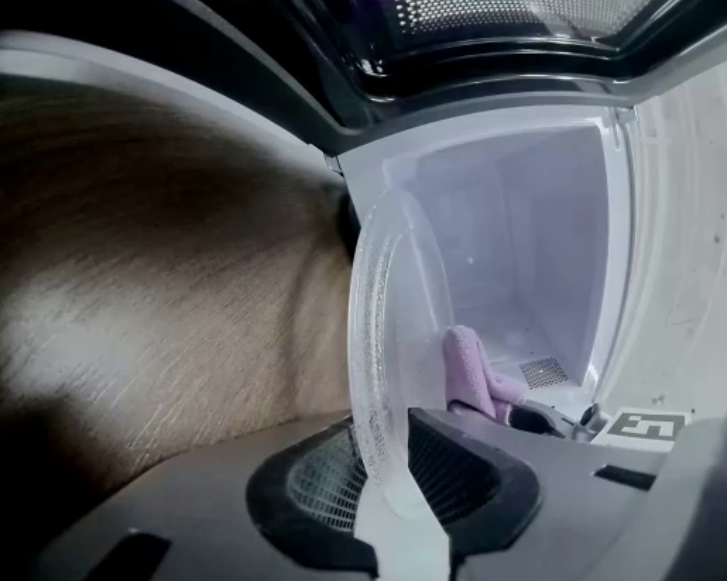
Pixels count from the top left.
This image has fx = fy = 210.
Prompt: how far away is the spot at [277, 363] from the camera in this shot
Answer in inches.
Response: 3.4

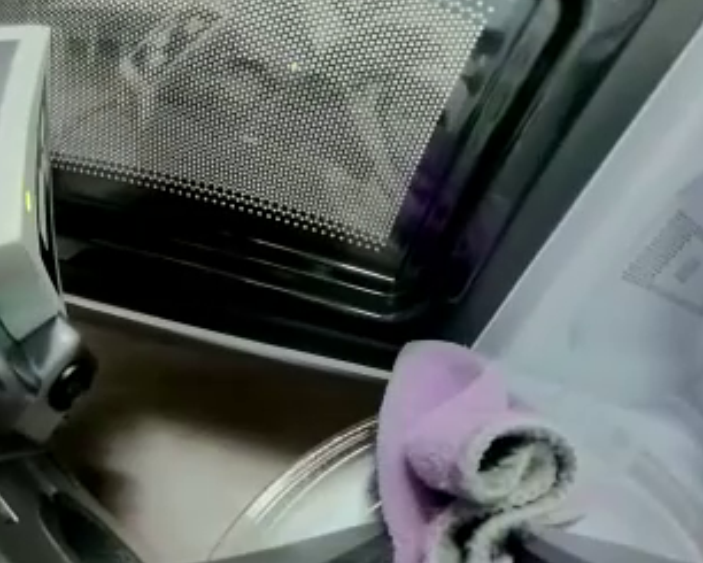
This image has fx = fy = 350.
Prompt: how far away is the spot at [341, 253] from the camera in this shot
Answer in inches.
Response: 6.8

